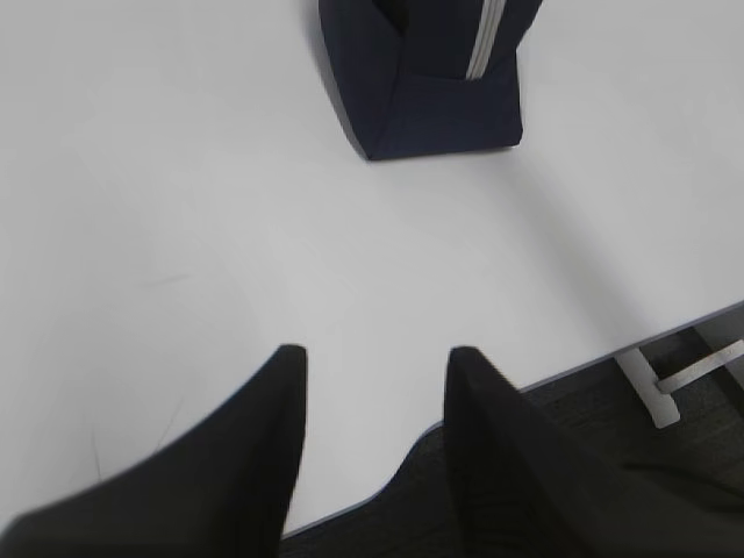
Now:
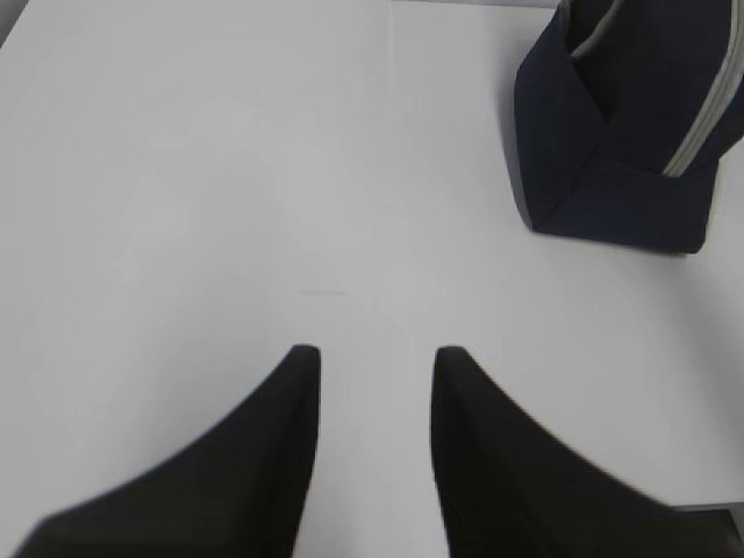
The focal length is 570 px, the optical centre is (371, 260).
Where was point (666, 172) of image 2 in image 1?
[469, 75]
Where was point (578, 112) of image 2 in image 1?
[375, 31]
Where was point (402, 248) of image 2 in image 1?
[241, 211]
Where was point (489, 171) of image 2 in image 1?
[312, 109]
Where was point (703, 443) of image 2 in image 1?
[556, 317]
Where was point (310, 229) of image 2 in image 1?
[136, 217]
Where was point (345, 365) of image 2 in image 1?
[210, 348]
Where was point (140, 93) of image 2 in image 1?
out of view
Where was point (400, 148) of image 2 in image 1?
[213, 105]
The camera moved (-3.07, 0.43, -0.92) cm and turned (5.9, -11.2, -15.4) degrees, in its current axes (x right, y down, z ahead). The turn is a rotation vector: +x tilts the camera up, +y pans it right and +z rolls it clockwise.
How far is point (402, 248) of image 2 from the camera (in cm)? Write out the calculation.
Match in image 1: (241, 211)
Lens distortion: small
With the camera's turn undone = (241, 211) rotated by (-5.9, 11.2, 15.4) degrees = (363, 253)
Parallax in x = 363 - 402 = -39 px
Pixels from centre = 363 - 371 = -8 px
Depth = (focal length * move right - pixels from centre * move ahead) / parallax = (570 * (-3.07) - (-8) * (-0.92)) / (-39) = (-1749.9 - 7.36) / (-39) = -1757.26 / (-39) = 45.1 cm
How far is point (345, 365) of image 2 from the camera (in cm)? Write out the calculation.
Match in image 1: (210, 348)
Lens distortion: small
With the camera's turn undone = (210, 348) rotated by (-5.9, 11.2, 15.4) degrees = (298, 373)
Parallax in x = 298 - 345 = -47 px
Pixels from centre = 298 - 371 = -73 px
Depth = (focal length * move right - pixels from centre * move ahead) / parallax = (570 * (-3.07) - (-73) * (-0.92)) / (-47) = (-1749.9 - 67.16) / (-47) = -1817.06 / (-47) = 38.7 cm
